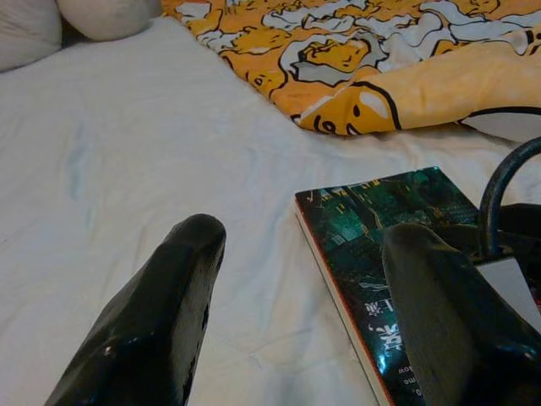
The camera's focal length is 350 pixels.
Depth estimate for the spot at 470,159, please.
12.6 inches
what depth is the spot at 7,281 at
11.0 inches
Tell me if the spot at 303,67 is nearer to the camera than 14 inches. True or false?
false
What depth would a depth sensor at the camera report for the spot at 46,230?
12.7 inches
From where this photo was taken, how far away is the spot at 526,75?
12.2 inches
Give me the depth of the spot at 135,147.
16.8 inches
Estimate how far from the lens the spot at 182,272 is.
2.7 inches
